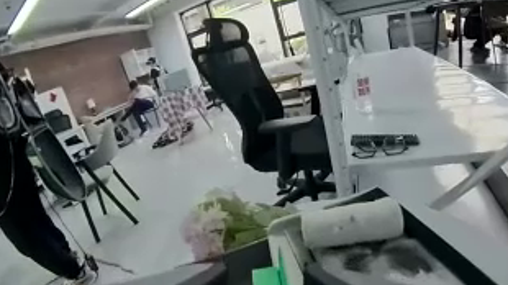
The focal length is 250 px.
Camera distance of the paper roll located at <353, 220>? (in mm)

The camera is 195 millimeters from the paper roll located at <353, 220>.

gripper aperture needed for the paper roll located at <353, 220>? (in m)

0.035 meters

